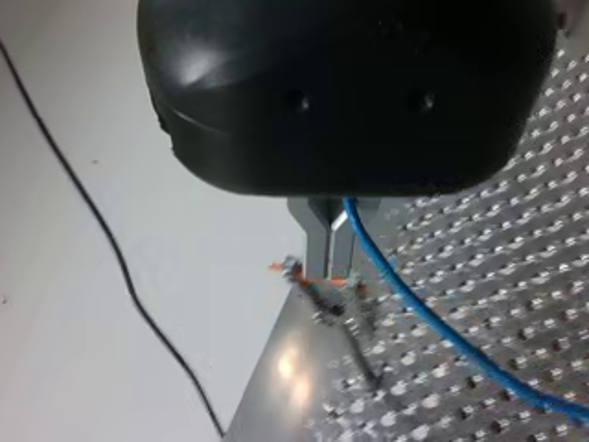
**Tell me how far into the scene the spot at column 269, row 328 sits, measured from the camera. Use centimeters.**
about 38.9 centimeters

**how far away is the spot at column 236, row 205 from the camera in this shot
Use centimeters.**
about 45.0 centimeters

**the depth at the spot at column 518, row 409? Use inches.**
about 12.8 inches

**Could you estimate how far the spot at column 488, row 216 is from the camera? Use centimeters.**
about 39.0 centimeters

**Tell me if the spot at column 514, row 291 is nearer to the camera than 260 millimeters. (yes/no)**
no

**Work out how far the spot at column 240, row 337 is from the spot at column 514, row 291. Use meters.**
about 0.186 meters

